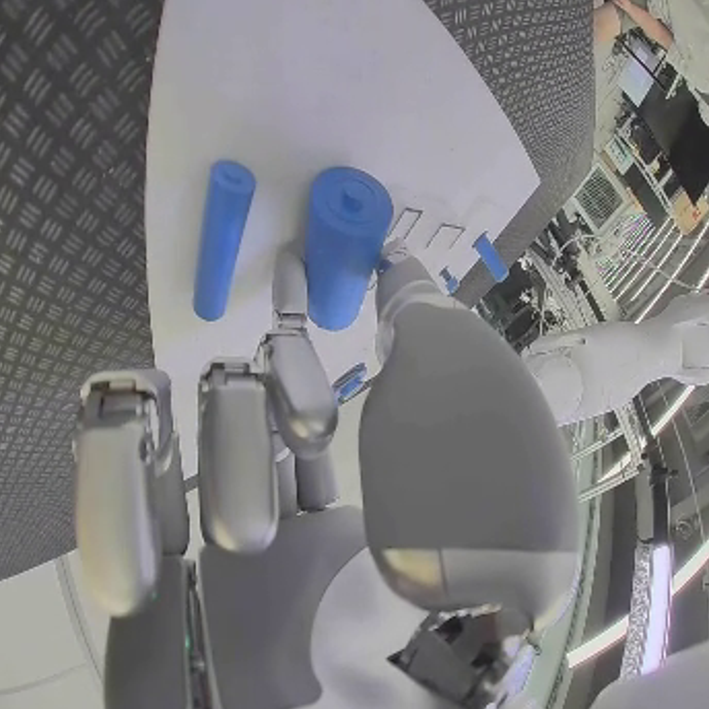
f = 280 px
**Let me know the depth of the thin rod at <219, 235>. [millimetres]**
~78 mm

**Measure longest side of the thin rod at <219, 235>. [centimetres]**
~4.8 cm

